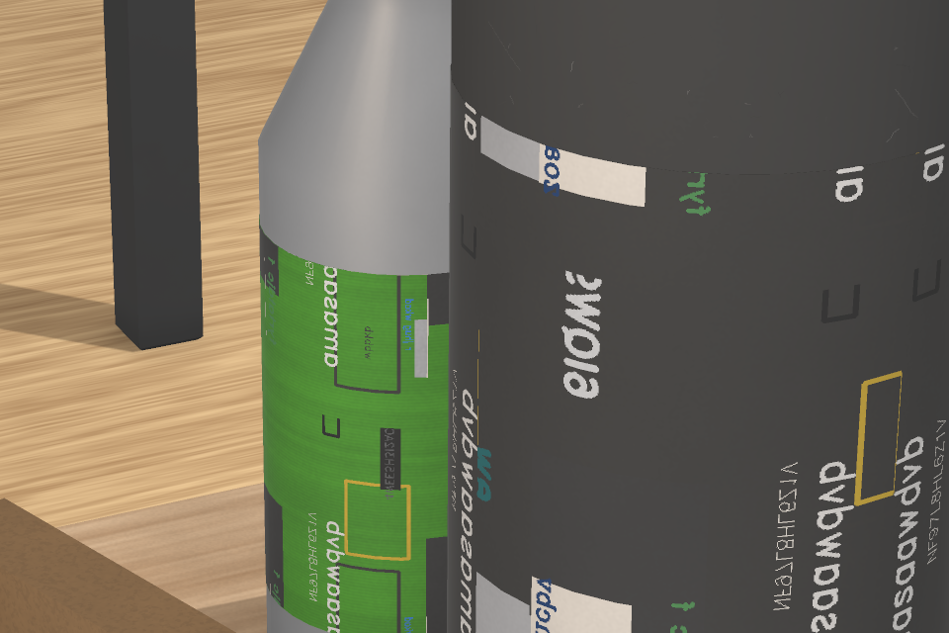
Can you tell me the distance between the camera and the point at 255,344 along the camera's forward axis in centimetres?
291.3

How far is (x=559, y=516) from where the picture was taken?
547 mm

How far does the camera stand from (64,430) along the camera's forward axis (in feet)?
9.058

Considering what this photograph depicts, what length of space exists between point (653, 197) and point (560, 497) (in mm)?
56

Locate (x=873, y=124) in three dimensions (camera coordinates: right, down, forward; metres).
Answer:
(0.060, -0.029, 0.515)

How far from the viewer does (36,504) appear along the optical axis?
2644mm

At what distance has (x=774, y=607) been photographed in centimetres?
54.5

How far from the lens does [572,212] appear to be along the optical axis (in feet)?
1.720

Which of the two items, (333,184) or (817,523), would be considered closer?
(817,523)

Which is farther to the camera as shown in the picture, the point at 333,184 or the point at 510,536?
the point at 333,184

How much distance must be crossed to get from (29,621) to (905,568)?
0.507ft

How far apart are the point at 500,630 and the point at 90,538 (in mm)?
190

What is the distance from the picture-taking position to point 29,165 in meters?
3.277

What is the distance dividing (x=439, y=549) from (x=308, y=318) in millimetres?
52

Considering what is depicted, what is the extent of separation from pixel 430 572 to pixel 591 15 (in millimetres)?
178

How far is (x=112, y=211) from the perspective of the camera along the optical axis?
2893mm

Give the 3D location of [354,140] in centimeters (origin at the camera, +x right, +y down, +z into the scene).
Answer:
(-2.2, -3.2, 62.8)

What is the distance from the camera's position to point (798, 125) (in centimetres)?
51.1

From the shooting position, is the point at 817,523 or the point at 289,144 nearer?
the point at 817,523

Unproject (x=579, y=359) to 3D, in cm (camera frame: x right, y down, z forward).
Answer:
(1.6, 0.7, 53.3)

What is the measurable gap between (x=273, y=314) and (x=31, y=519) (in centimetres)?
17.1
